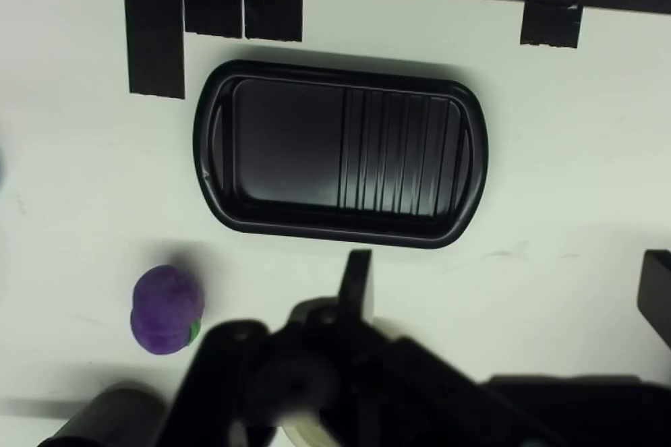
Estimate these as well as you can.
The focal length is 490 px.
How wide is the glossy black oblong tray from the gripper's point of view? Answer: My estimate is 15.1 centimeters.
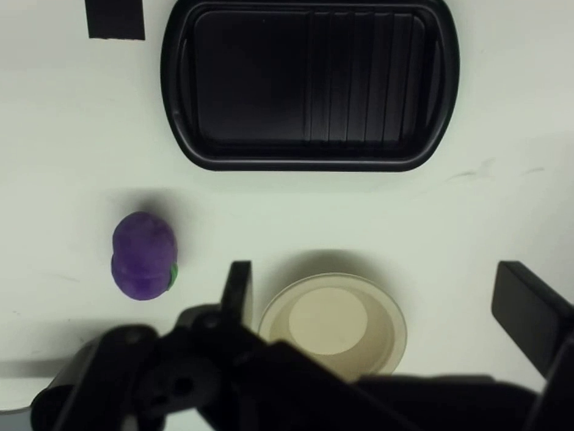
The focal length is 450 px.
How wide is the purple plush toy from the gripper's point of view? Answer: My estimate is 5.7 centimeters.
